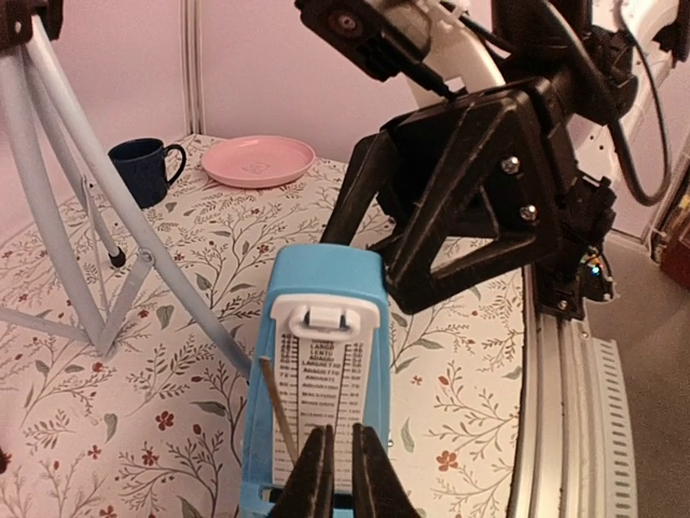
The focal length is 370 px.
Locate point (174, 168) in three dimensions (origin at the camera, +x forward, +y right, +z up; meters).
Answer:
(0.616, -0.308, 0.157)

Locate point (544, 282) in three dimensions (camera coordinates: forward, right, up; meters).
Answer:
(0.424, 0.262, -0.036)

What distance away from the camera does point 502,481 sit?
233 millimetres

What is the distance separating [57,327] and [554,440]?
0.431 m

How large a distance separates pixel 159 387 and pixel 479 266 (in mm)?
281

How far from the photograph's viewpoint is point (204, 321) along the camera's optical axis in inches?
9.00

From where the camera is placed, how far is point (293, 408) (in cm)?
12.6

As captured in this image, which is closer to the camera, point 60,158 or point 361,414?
point 361,414

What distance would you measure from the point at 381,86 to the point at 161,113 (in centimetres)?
47.2

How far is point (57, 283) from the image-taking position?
0.357 meters

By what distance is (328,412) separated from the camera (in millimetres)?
127

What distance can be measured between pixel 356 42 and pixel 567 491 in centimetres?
34.4

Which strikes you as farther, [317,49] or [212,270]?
[317,49]

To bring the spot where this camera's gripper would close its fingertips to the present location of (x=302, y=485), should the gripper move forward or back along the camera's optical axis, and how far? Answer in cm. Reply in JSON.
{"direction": "back", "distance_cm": 2.9}

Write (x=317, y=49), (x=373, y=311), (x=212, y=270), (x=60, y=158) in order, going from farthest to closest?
(x=317, y=49) → (x=212, y=270) → (x=60, y=158) → (x=373, y=311)

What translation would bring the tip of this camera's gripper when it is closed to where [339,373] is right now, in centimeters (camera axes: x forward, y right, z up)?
(2.6, -0.1, 1.1)

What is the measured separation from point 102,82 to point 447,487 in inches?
30.43

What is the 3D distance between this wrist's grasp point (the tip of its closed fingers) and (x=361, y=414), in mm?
36

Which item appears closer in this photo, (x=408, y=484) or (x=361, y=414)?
(x=361, y=414)

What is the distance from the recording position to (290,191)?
571mm

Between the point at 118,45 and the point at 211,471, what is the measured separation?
27.68 inches

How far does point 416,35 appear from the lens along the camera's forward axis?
123mm

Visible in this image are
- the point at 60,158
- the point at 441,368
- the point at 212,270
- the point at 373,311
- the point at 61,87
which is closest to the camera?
the point at 373,311

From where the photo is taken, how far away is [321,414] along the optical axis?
0.127 m

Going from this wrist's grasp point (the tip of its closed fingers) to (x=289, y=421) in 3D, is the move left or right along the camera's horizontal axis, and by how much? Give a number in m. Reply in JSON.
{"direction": "left", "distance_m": 0.020}

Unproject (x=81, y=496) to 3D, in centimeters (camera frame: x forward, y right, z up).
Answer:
(18.6, -19.5, -18.2)

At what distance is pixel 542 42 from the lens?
150 mm
